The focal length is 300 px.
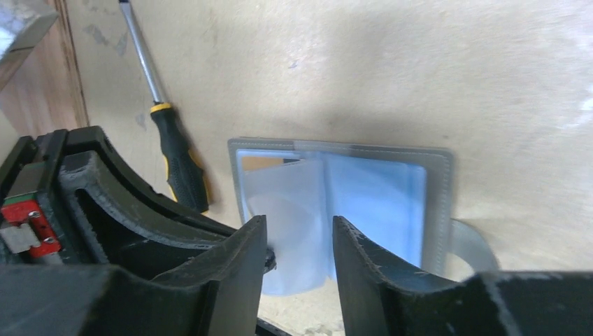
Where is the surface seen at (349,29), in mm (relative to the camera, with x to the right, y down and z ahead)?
(27, -81, 171)

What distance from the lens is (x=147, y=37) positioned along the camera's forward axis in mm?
260

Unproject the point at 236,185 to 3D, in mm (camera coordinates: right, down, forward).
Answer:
(-56, 11, 259)

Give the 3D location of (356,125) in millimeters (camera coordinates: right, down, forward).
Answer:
(34, -29, 186)

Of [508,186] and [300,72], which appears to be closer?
[508,186]

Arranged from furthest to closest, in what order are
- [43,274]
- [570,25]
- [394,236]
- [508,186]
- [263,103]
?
[263,103] → [394,236] → [508,186] → [570,25] → [43,274]

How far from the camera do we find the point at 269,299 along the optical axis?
28.5 centimetres

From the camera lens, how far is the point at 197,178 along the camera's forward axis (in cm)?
26.0

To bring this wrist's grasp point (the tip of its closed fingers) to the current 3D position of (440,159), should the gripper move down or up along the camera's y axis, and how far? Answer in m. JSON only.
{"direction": "up", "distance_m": 0.033}

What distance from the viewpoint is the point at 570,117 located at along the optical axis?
0.439 feet

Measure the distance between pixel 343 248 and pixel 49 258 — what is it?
0.10 m

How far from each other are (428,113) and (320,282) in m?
0.13

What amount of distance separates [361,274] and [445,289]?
40 millimetres

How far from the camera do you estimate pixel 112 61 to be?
0.30 meters

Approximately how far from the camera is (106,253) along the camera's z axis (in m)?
0.12

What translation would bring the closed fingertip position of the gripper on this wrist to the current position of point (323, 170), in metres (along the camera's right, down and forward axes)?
(0.016, -0.027, 0.051)

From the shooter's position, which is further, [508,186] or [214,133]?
[214,133]

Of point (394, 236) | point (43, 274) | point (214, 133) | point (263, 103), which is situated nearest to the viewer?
point (43, 274)

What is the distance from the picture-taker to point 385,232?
0.628 feet

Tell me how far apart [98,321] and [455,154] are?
169 mm

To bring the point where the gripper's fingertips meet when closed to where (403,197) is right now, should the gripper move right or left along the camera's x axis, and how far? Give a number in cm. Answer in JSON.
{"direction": "right", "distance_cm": 6.2}

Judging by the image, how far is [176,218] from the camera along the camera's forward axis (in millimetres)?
154

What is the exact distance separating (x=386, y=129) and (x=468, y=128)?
4.3 centimetres

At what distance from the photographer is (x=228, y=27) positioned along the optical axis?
0.701 ft

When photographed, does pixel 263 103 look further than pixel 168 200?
Yes

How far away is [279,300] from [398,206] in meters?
0.16

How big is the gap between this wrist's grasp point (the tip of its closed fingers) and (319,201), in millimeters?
51
